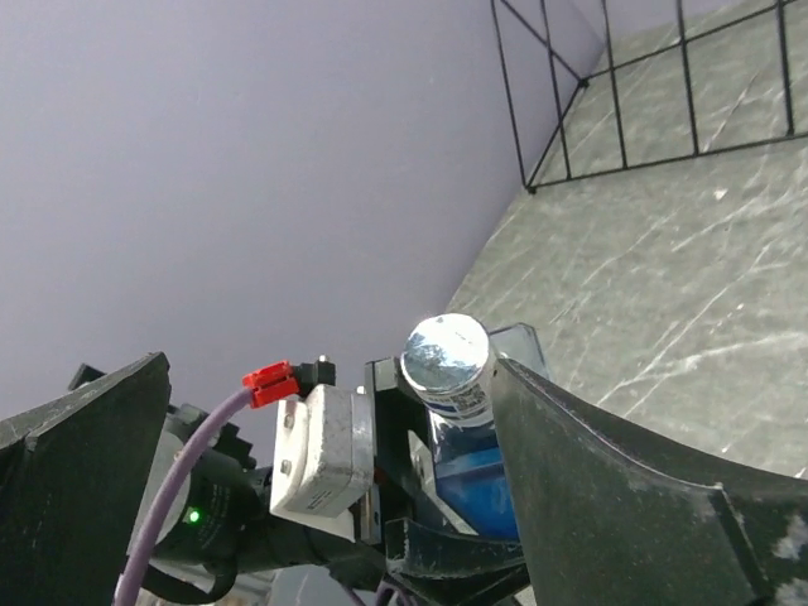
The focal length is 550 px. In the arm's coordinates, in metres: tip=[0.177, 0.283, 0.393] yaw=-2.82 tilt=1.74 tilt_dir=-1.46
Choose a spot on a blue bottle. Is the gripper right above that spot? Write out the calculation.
Blue bottle: pixel (451, 354)
Spot straight below the gripper: right of the image
Error right in the image: about 0.003 m
Error up in the image: about 0.043 m
Image right, in the arm's axes = (cos(yaw), sin(yaw)) = (cos(-2.82), sin(-2.82)) = (-0.949, -0.316)
Image up, in the arm's axes = (-sin(yaw), cos(yaw)) = (0.316, -0.949)
Move = error right * image right + error up * image up = 0.003 * (-0.949, -0.316) + 0.043 * (0.316, -0.949) = (0.011, -0.042) m
Target = tip + move = (0.177, 0.283) + (0.011, -0.042) = (0.188, 0.241) m
Distance to move = sqrt(0.011^2 + (-0.042)^2) = 0.043 m
Lined up (within 0.02 m)? 0.043 >= 0.02, so no
